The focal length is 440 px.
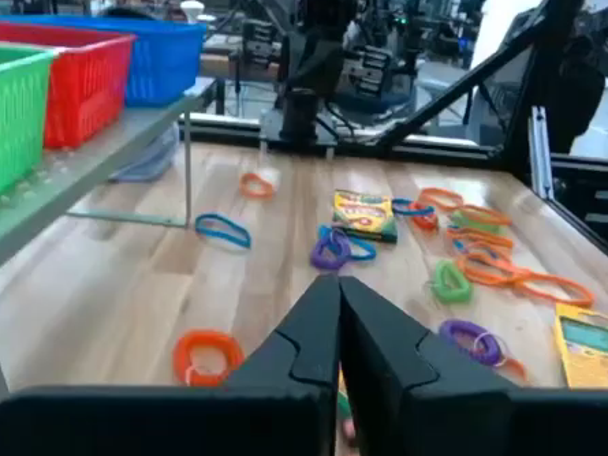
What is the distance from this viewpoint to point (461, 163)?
765 mm

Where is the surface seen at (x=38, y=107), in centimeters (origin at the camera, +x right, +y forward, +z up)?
(-13.7, 22.4, 6.3)

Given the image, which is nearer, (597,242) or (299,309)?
(299,309)

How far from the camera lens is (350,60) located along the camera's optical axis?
21.79 inches

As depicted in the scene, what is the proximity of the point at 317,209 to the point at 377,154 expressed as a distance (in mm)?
243

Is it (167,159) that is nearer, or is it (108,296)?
(108,296)

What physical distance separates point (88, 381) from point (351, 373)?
0.265 metres

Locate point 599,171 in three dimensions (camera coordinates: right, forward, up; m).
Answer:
(0.506, 0.760, 0.097)

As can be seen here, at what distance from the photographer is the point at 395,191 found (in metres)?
0.629

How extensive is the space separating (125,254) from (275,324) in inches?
6.63

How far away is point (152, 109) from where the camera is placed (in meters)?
0.367

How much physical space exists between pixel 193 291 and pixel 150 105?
0.533 feet

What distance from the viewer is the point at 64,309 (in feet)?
1.143

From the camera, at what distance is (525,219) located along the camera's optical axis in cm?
59.2

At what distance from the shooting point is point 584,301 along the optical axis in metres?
0.426

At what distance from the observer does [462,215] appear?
0.566 meters

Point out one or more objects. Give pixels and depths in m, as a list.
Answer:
- small shelf (62,182): 0.234 m

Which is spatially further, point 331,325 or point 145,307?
point 145,307
